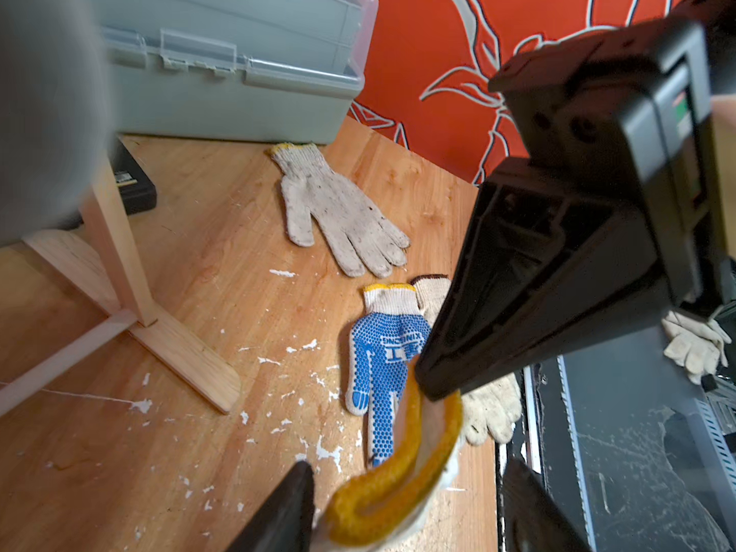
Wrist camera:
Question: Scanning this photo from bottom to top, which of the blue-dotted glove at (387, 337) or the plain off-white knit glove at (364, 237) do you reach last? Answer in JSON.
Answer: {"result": "the plain off-white knit glove"}

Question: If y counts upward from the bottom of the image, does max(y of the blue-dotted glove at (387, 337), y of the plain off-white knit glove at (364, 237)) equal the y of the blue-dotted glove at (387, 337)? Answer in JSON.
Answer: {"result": "no"}

